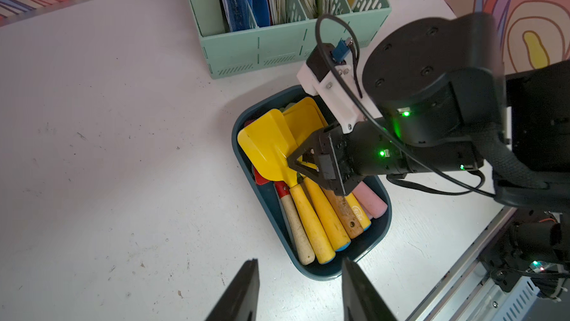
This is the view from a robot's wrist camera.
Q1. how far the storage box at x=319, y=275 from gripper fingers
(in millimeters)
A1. 200 mm

